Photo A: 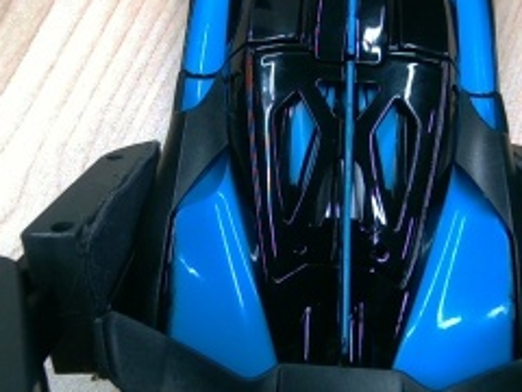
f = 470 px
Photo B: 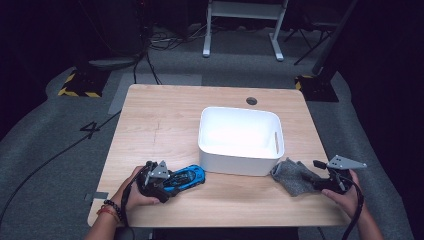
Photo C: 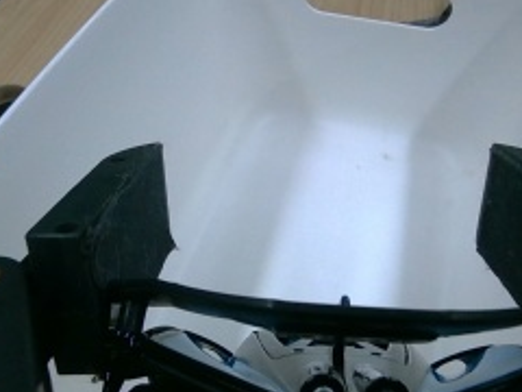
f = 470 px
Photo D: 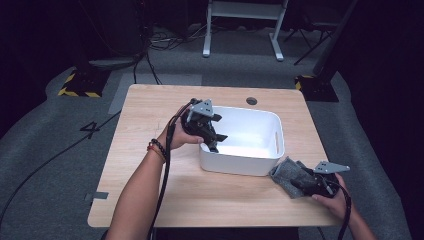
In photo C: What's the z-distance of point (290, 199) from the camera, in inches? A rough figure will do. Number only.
12
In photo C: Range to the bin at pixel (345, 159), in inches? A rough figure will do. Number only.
13
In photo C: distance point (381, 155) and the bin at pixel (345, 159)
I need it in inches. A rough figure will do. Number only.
1
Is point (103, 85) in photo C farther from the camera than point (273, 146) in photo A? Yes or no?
yes
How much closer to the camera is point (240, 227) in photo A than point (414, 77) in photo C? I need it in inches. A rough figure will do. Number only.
8
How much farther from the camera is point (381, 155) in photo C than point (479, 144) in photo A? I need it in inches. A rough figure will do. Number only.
9
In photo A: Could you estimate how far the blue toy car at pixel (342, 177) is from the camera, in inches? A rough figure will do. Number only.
3
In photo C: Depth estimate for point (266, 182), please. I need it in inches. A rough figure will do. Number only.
12
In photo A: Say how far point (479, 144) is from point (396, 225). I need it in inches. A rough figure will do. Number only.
1
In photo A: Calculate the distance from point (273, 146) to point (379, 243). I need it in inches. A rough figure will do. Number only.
1
